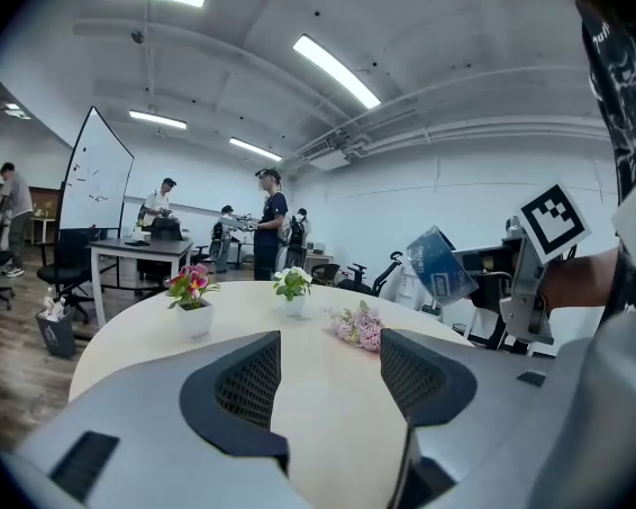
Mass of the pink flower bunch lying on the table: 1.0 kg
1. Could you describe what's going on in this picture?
A gripper reaches over a pale round table with flowers on it, in a large room with white walls and long ceiling lights. Several people are standing in the background near a desk and a whiteboard. On the right, an arm is holding a device with a black-and-white square marker and a blue item in front of it.
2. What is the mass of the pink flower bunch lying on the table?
1.0 kg
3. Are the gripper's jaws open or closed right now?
The gripper is open, with a clear gap between its two jaws.
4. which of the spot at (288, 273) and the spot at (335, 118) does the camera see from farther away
The spot at (335, 118)
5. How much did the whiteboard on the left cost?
I can't tell the whiteboard's price from a photo.
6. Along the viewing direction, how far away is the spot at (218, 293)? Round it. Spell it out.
Sixty centimetres
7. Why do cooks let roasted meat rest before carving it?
Resting lets the juices settle back through the meat, so fewer run out when it is cut.
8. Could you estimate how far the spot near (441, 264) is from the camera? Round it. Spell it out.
Fifteen centimetres
